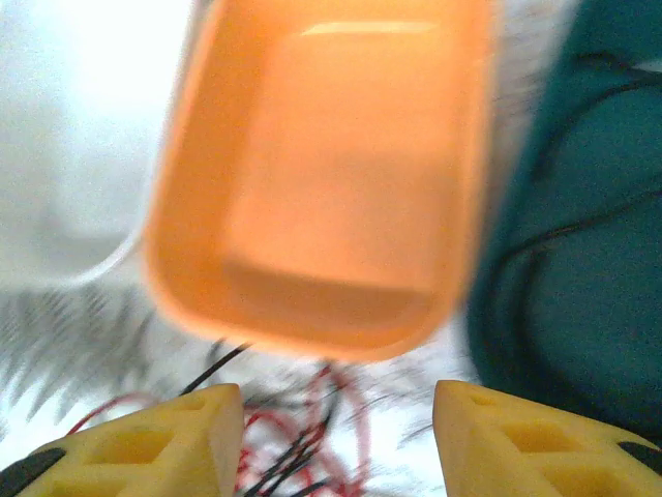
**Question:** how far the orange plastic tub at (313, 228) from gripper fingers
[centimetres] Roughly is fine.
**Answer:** 17

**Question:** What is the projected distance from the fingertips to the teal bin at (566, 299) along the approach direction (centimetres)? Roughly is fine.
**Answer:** 12

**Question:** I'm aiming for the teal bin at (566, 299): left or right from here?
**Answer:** right

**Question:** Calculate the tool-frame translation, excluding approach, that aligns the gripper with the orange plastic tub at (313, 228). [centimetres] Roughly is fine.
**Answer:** 1 to the left and 3 down

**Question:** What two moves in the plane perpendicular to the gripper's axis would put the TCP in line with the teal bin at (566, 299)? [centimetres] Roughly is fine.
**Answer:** 13 to the right and 5 down

